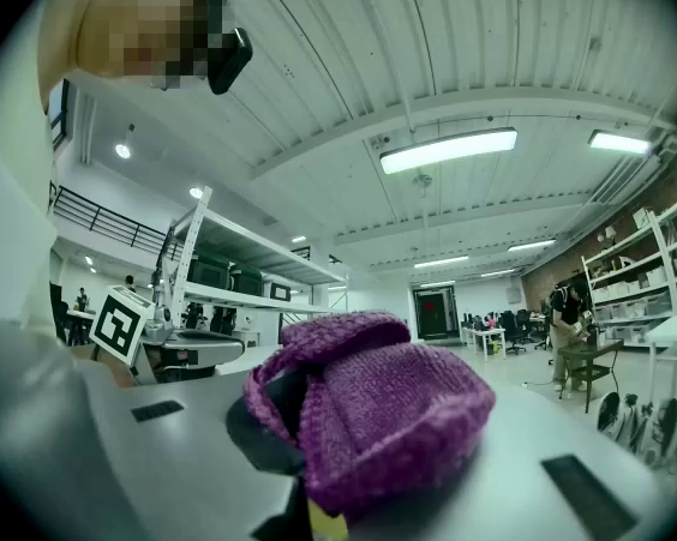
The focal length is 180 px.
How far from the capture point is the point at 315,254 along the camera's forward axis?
9.956 feet

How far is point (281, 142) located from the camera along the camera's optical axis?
155.6cm

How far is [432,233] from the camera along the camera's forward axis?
129.14 inches

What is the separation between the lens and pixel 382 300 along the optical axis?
19.277 ft

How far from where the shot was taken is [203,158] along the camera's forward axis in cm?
143.4

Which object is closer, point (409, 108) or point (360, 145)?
point (409, 108)

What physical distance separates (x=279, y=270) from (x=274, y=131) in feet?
4.774

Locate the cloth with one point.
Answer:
(376, 419)

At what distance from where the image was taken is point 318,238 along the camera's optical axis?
119.75 inches

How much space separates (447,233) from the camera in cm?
324.3

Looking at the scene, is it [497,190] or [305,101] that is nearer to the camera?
[305,101]

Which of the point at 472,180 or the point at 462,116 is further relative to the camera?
the point at 472,180

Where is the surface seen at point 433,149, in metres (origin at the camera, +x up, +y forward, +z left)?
(0.979, 1.171, -0.756)

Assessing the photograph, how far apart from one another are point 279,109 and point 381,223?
90.87 inches

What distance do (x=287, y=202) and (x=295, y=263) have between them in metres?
1.172

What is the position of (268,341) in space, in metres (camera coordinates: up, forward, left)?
(-1.808, 4.378, 1.803)

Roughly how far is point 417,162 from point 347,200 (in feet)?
4.234

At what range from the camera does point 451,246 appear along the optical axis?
3.867 metres
